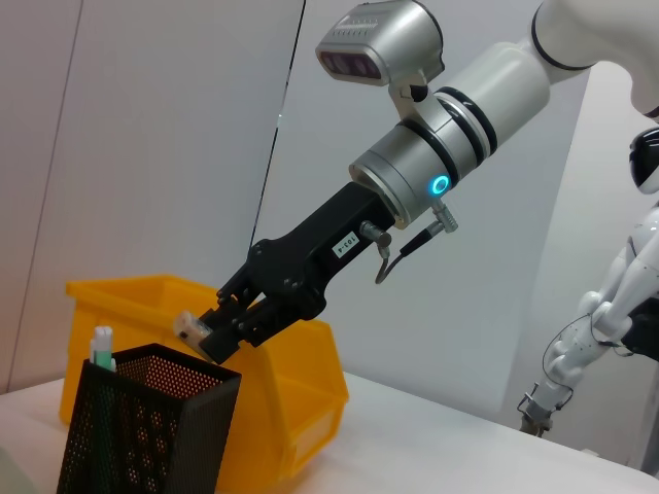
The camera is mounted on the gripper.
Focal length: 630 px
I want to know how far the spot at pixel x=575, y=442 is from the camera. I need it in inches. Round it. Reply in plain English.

In this image, the depth of the spot at pixel x=575, y=442 is roughly 101 inches.

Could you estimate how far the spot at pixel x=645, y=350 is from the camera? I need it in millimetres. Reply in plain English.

The camera sees the spot at pixel x=645, y=350 at a depth of 1896 millimetres.

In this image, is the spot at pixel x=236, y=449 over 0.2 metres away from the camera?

Yep.

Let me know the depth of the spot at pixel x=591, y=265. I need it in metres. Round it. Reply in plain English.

The spot at pixel x=591, y=265 has a depth from the camera of 2.52 metres.

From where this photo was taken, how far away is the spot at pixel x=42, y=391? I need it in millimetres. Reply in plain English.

Looking through the camera, the spot at pixel x=42, y=391 is about 586 millimetres away.

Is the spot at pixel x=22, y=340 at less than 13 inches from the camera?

Nope.

